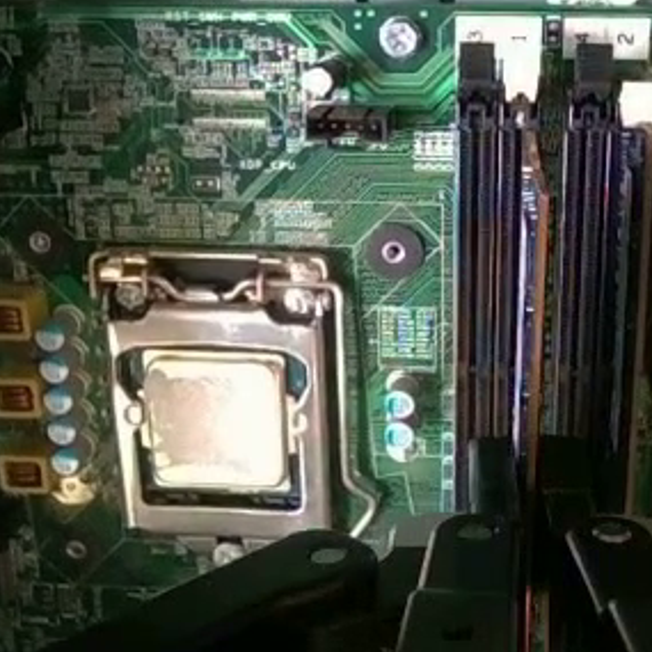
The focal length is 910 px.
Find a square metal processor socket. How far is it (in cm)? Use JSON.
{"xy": [216, 433], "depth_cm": 19.3}
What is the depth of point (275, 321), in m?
0.187
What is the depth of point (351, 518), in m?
0.202
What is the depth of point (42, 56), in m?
0.180
